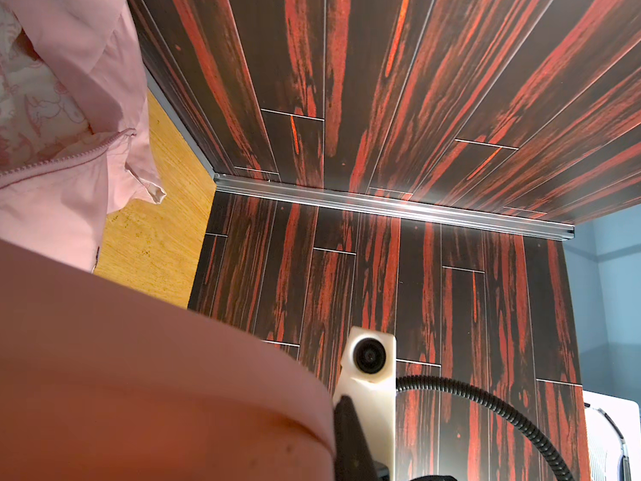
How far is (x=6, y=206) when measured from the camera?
20.6 cm

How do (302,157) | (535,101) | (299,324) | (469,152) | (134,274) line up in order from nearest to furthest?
(535,101) < (134,274) < (469,152) < (302,157) < (299,324)

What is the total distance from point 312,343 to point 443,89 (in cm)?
53.8

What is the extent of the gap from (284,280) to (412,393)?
1.263 ft

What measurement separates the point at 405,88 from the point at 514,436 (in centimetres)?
71.3

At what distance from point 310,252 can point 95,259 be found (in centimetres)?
49.9

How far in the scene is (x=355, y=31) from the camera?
345 millimetres

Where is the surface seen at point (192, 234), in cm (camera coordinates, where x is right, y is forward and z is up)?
(-27.4, 63.4, 1.1)

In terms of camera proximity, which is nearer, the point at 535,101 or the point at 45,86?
the point at 45,86

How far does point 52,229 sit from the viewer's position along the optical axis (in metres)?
0.24

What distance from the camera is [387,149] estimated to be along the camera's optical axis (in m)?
0.55

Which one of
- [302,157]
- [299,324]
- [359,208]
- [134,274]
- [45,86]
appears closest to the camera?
[45,86]

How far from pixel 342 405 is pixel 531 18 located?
399 mm

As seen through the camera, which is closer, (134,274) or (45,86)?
(45,86)

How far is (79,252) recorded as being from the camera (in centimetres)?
25.9

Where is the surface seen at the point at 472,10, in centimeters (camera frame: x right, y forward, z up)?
(15.8, 30.2, 22.2)

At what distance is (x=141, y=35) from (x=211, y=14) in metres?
0.12

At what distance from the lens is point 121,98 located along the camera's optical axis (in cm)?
35.0

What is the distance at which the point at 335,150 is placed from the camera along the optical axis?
1.892 ft

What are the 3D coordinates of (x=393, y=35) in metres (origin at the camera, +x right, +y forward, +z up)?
(0.085, 0.341, 0.223)

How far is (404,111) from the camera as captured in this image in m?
0.45

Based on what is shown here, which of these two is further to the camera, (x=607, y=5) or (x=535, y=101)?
(x=535, y=101)

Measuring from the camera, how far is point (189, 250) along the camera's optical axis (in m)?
0.63
